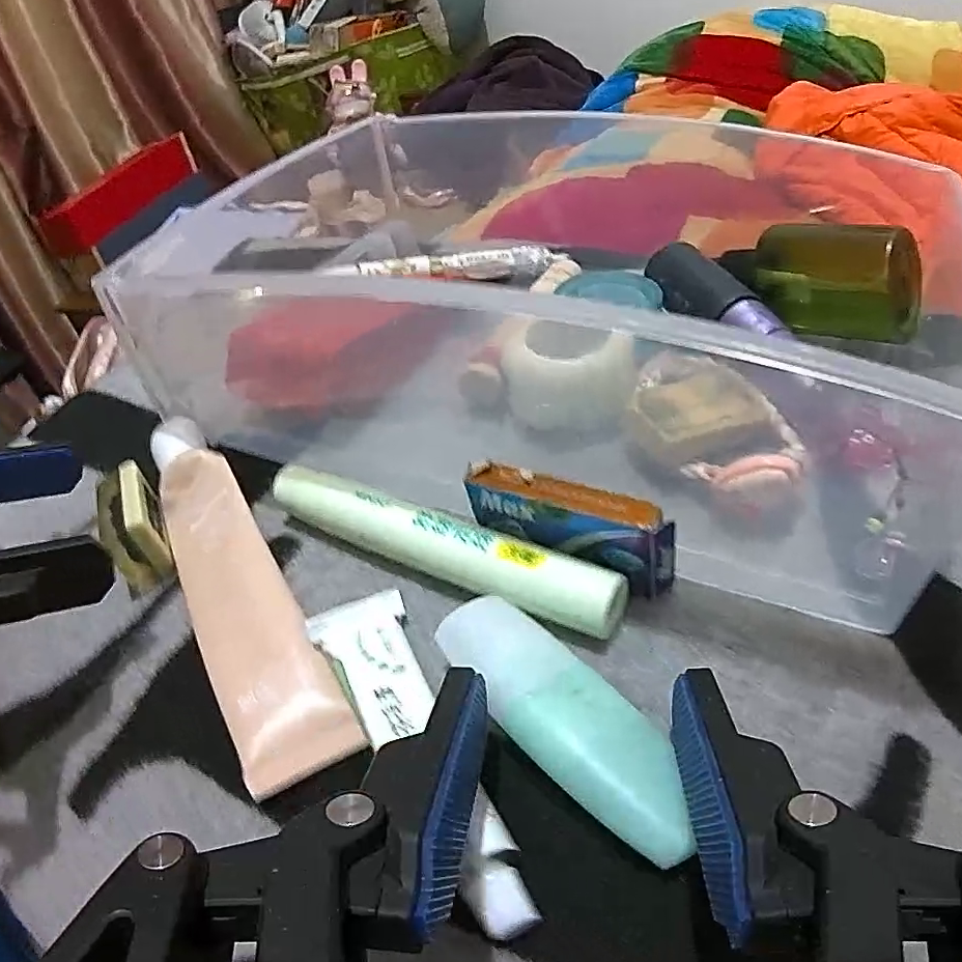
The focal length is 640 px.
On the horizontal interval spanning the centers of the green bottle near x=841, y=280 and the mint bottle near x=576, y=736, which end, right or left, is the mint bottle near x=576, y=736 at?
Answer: left
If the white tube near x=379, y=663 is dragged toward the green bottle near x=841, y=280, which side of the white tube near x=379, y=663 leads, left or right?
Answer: right
